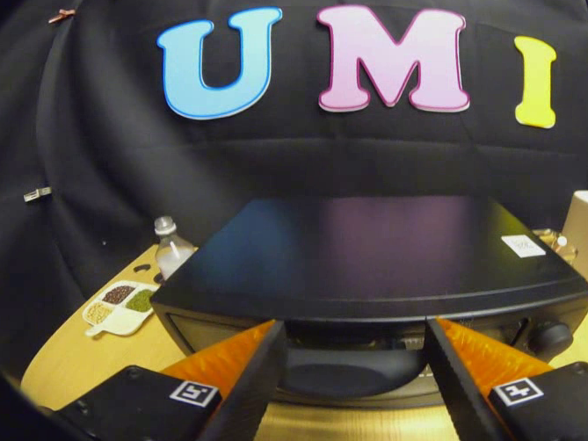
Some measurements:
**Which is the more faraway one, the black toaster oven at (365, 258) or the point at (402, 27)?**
The point at (402, 27)

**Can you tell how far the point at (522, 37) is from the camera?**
0.407 m

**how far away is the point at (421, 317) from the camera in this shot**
0.139 m

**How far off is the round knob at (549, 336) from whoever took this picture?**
0.122 m

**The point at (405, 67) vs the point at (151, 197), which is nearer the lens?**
The point at (405, 67)

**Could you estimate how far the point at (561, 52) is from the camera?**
0.388 m

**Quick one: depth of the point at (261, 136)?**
0.632 m

